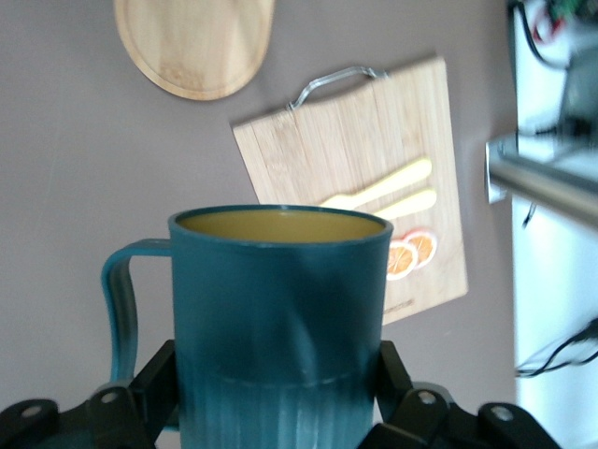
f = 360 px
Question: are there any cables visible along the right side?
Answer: Yes, there are black cables on the right.

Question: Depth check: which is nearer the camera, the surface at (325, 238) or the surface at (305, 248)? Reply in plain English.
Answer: The surface at (305, 248) is closer.

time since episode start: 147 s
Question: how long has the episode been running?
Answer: 147 s

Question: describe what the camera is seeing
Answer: A black gripper is around a teal mug with a yellow inside, above a gray surface with a round wooden piece, a rectangular wooden board with a metal handle, two pale yellow utensils and two orange slices.

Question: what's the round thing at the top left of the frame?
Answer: a round wooden board

